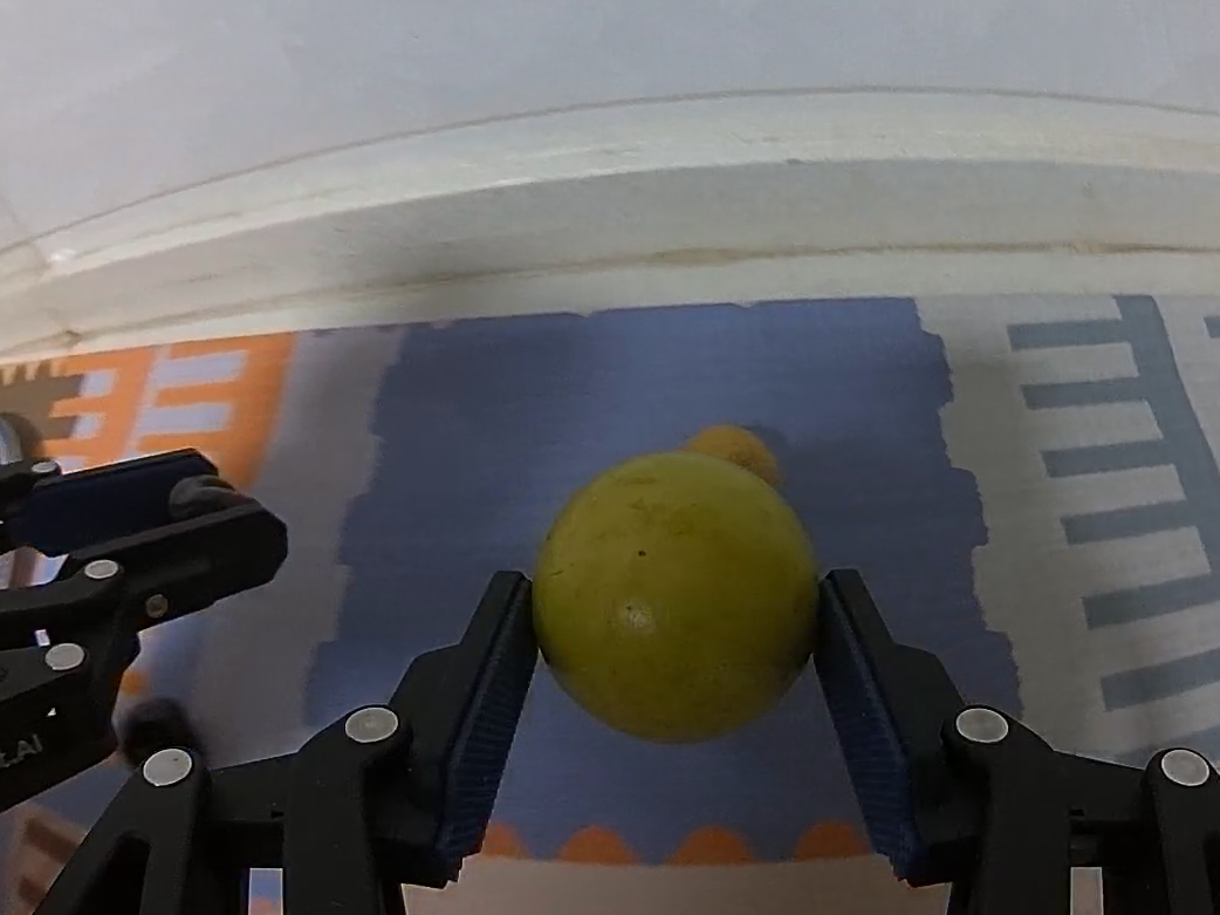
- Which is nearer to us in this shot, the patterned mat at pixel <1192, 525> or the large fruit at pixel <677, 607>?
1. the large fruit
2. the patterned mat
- 1
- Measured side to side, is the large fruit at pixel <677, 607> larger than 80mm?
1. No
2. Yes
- 1
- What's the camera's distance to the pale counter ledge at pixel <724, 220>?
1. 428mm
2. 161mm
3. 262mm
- 3
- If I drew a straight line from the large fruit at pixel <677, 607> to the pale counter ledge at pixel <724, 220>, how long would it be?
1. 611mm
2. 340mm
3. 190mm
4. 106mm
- 3
